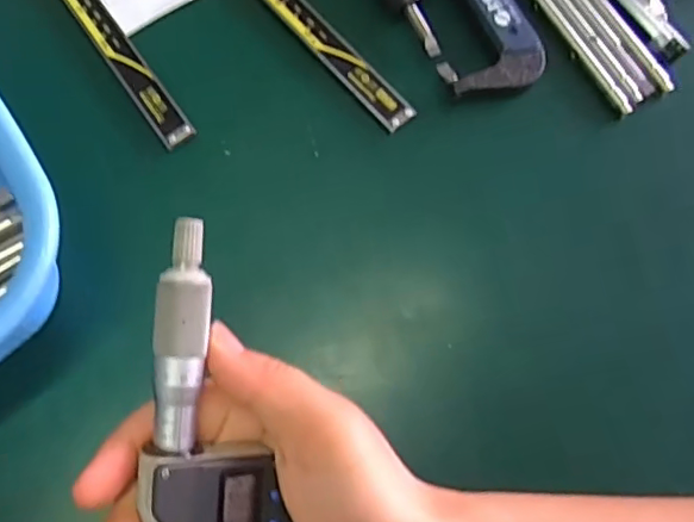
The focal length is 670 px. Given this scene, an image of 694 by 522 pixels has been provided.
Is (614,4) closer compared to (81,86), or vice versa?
(81,86)

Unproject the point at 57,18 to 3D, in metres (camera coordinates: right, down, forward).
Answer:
(-0.152, -0.127, 0.329)

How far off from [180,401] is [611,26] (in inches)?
10.96

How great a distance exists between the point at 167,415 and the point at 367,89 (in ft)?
0.625

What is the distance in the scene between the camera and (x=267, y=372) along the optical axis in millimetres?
220

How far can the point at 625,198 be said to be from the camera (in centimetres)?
32.5

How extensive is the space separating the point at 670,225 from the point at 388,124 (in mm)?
134

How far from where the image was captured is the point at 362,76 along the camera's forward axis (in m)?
0.334

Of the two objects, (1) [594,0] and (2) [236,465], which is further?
(1) [594,0]

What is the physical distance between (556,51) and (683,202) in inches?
3.60

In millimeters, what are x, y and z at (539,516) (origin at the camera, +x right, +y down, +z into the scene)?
(60, 82, 233)

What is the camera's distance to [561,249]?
1.029 ft

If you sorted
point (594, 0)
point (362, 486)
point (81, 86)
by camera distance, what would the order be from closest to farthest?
point (362, 486) < point (81, 86) < point (594, 0)

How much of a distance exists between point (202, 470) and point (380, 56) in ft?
0.737

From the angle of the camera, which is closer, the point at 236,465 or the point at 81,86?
the point at 236,465

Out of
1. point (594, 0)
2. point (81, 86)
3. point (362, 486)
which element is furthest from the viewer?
point (594, 0)

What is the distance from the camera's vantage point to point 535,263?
31.6cm

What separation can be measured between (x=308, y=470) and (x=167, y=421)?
48 mm

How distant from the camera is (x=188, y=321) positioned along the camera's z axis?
21.7 cm

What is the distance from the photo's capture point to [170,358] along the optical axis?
0.214 metres

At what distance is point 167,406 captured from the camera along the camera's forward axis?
0.706ft

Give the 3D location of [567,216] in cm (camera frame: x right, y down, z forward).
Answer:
(9.5, -2.0, 31.6)

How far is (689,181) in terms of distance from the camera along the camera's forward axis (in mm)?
333
